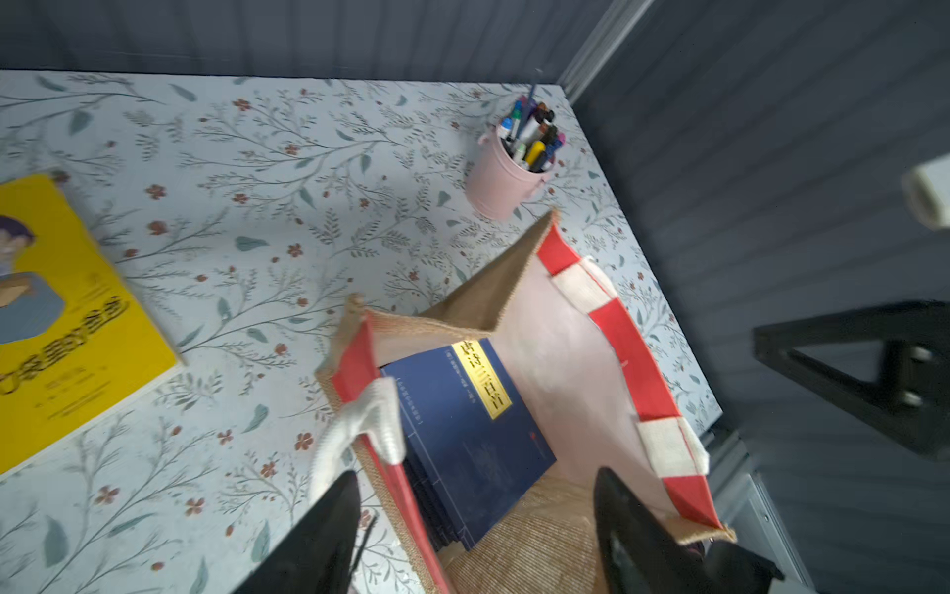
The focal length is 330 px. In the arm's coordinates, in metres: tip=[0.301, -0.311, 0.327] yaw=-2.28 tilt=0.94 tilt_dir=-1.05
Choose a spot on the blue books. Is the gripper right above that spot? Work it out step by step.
Blue books: pixel (463, 411)
Going straight down, the gripper lands at: (353, 457)
Offset right in the picture ≈ 0.093 m
Offset up in the picture ≈ 0.040 m
Picture right, in the arm's axes = (cos(yaw), sin(yaw)) = (cos(-2.28), sin(-2.28)) = (-0.651, -0.759)
Picture up, in the arm's axes = (-sin(yaw), cos(yaw)) = (0.759, -0.651)
Move = offset right * picture right + offset up * picture up = 0.093 * (-0.651, -0.759) + 0.040 * (0.759, -0.651) = (-0.030, -0.097) m
Goal = tip + move = (0.301, -0.311) + (-0.030, -0.097) = (0.271, -0.408) m
Length of the move = sqrt((-0.030)^2 + (-0.097)^2) = 0.102 m
Lined up (within 0.02 m)? 0.102 >= 0.02, so no
